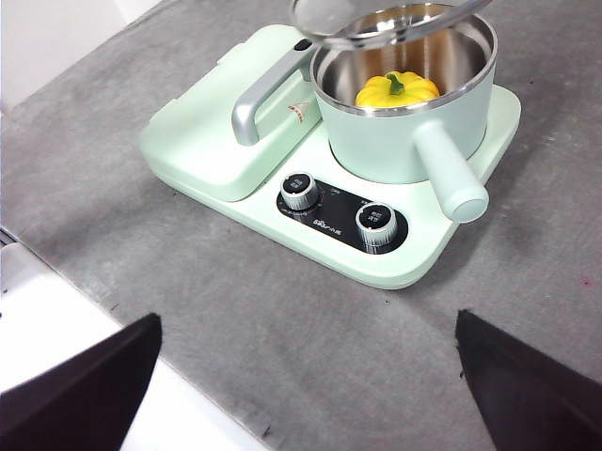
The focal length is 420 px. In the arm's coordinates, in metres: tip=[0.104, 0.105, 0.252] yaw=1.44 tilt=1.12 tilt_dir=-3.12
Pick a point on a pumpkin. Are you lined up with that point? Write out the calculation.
Pumpkin: at (396, 89)
Where the gripper would land if lowered vertically: below the image
Error right in the image: about 0.048 m
Error up in the image: about 0.290 m
Image right, in the arm's axes = (cos(yaw), sin(yaw)) = (cos(1.44), sin(1.44)) = (0.130, 0.991)
Image up, in the arm's axes = (-sin(yaw), cos(yaw)) = (-0.991, 0.130)
Move = error right * image right + error up * image up = 0.048 * (0.130, 0.991) + 0.290 * (-0.991, 0.130) = (-0.281, 0.085) m
Target = tip + move = (0.104, 0.105) + (-0.281, 0.085) = (-0.177, 0.190) m
Length of the move = sqrt((-0.281)^2 + 0.085^2) = 0.294 m
Lined up (within 0.02 m)? 0.294 >= 0.02, so no
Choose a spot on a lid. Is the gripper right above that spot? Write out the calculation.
Lid: at (385, 19)
Where the gripper would land if lowered vertically: below the image
Error right in the image: about 0.050 m
Error up in the image: about 0.351 m
Image right, in the arm's axes = (cos(yaw), sin(yaw)) = (cos(1.44), sin(1.44)) = (0.130, 0.991)
Image up, in the arm's axes = (-sin(yaw), cos(yaw)) = (-0.991, 0.130)
Move = error right * image right + error up * image up = 0.050 * (0.130, 0.991) + 0.351 * (-0.991, 0.130) = (-0.341, 0.095) m
Target = tip + move = (0.104, 0.105) + (-0.341, 0.095) = (-0.237, 0.200) m
Length of the move = sqrt((-0.341)^2 + 0.095^2) = 0.354 m
Lined up (within 0.02 m)? 0.354 >= 0.02, so no
